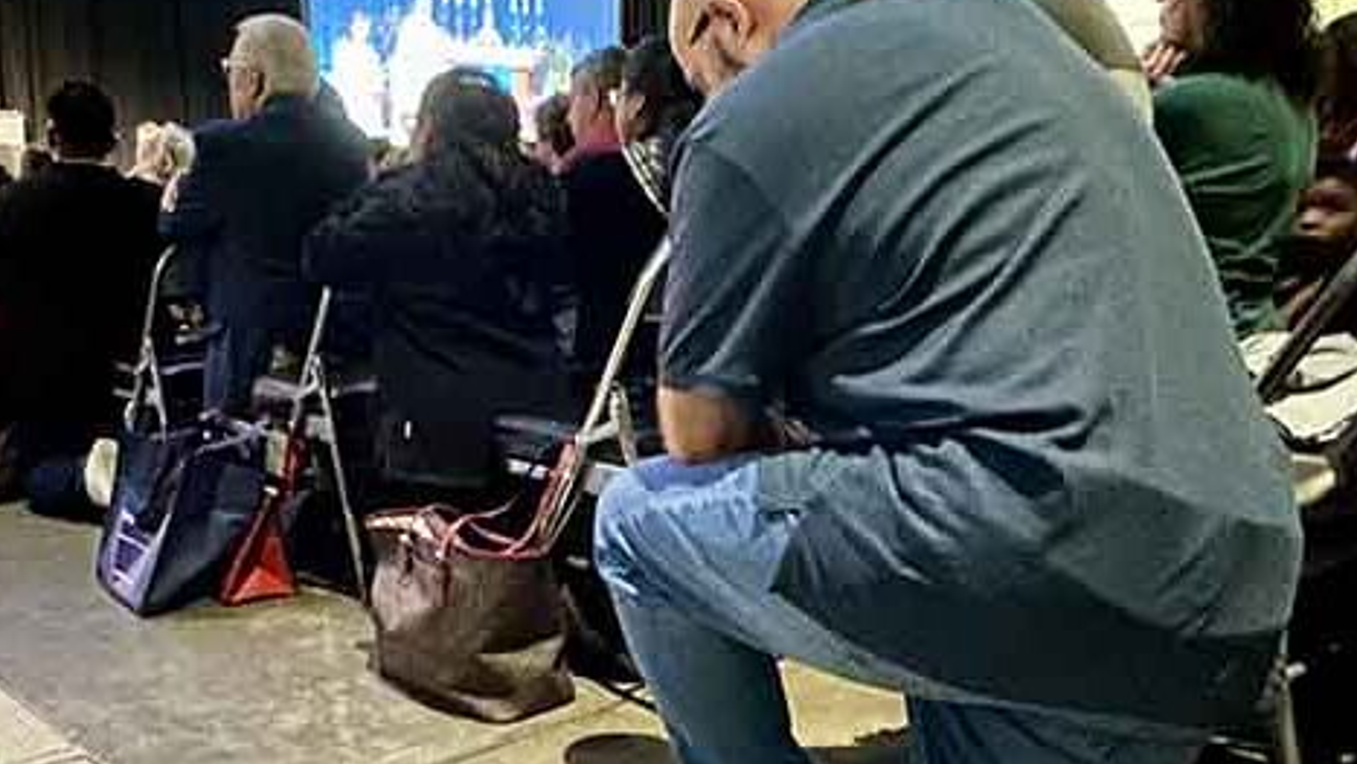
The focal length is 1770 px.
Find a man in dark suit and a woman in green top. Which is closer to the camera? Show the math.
Man in dark suit: pixel (68, 289), depth ≈ 476.8 cm
Woman in green top: pixel (1242, 100), depth ≈ 269.4 cm
Depths: 269.4 < 476.8
Answer: woman in green top
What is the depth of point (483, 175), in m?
3.406
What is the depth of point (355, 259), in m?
3.412
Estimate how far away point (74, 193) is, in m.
4.661
